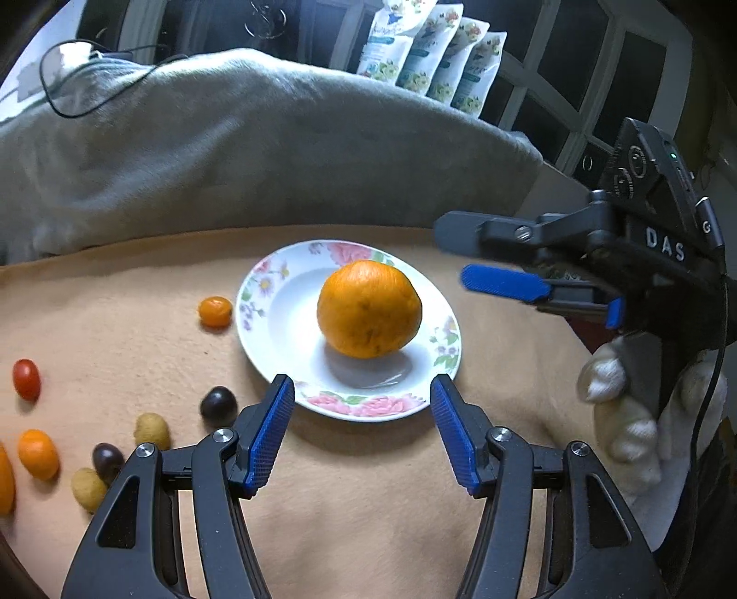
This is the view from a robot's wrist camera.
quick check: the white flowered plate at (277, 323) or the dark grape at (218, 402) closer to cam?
The dark grape, it seems.

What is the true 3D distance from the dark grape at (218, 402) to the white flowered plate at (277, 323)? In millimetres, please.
~79 millimetres

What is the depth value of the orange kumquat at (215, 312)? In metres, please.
It's roughly 0.194 metres from the lens.

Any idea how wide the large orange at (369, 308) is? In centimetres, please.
That'd be about 6.9 centimetres.

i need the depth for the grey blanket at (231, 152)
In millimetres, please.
200 millimetres, roughly.

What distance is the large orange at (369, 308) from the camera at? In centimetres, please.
17.4 centimetres.

